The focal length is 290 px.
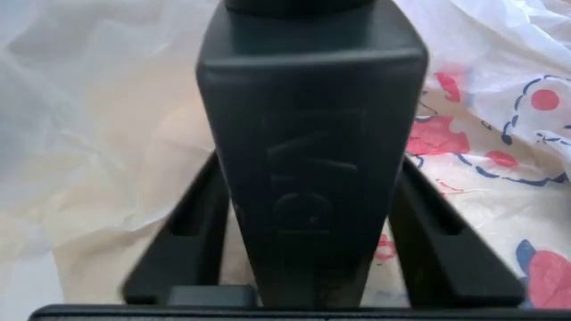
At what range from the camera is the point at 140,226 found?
0.432 feet

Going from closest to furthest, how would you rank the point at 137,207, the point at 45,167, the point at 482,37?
the point at 45,167 < the point at 137,207 < the point at 482,37

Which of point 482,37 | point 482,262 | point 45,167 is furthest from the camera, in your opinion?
point 482,37

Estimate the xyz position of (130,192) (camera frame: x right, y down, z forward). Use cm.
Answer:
(-7.0, 1.4, 13.2)

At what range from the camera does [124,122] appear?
132 millimetres

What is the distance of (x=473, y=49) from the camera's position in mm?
161

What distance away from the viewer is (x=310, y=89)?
50mm

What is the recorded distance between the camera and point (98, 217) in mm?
120

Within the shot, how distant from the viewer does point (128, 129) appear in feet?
0.441

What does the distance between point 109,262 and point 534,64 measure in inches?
8.67

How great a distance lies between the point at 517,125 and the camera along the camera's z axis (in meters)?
0.152

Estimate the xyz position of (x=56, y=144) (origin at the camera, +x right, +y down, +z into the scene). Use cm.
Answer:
(-8.5, -0.6, 10.8)

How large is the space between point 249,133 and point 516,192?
152mm

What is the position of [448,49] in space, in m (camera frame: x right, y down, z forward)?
(0.094, -0.064, 0.166)

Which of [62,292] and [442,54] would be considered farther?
[442,54]

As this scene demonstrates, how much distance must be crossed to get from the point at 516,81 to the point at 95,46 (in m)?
0.200

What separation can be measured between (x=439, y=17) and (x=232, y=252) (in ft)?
0.547

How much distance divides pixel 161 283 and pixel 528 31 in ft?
0.640

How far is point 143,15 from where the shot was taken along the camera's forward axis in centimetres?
12.2

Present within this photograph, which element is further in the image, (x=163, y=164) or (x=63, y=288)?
(x=163, y=164)

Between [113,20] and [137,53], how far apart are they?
0.017 meters

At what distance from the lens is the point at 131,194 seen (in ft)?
0.434

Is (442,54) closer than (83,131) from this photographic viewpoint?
No
